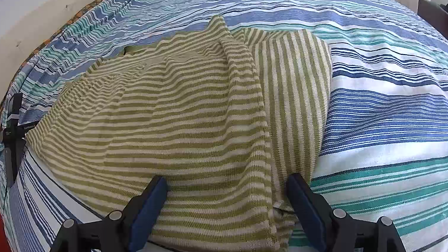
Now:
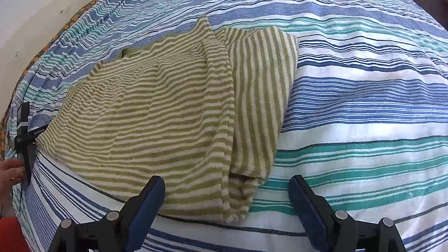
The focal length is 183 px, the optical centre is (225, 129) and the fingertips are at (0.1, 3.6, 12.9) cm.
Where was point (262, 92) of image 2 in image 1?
[297, 105]
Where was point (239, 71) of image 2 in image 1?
[267, 77]
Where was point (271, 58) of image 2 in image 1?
[304, 64]
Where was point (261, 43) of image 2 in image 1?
[292, 47]
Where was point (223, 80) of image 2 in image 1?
[249, 86]
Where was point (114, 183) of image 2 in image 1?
[106, 203]
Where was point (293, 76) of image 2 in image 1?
[330, 87]
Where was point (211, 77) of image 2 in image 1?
[235, 81]
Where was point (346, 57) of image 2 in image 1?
[376, 69]
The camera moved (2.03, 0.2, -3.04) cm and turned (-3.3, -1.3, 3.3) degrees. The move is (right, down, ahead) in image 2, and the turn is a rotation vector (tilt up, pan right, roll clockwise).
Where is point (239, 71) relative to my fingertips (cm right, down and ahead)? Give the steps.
In image 1: (267, 77)
Lens distortion: small
Without the rotation = (267, 77) rotated by (3.3, 1.3, -3.3) degrees = (269, 63)
Shift in x = 269 - 239 = 30 px
Pixels from centre = 269 - 225 = 44 px
Depth = (focal length · move right - pixels from centre · move ahead) / shift = (183 · 2.03 - 44 · (-3.04)) / 30 = (371.49 - (-133.76)) / 30 = 505.25 / 30 = 16.8 cm
Right of the camera ≈ 1.4 cm
Down from the camera ≈ -5.5 cm
Offset = (right, down, depth) - fingertips = (1.4, -5.5, 16.8) - (0.1, 3.6, 12.9) = (1.3, -9.1, 3.9) cm
Between the fingers? no
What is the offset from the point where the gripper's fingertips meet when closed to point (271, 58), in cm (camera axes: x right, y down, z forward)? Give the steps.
In image 1: (304, 64)
Lens distortion: too large to triangulate
Depth by eye ≈ 15.6 cm
Right of the camera ≈ 4.2 cm
Down from the camera ≈ -6.6 cm
Offset = (right, down, depth) - fingertips = (4.2, -6.6, 15.6) - (0.1, 3.6, 12.9) = (4.1, -10.2, 2.7) cm
Between the fingers? no
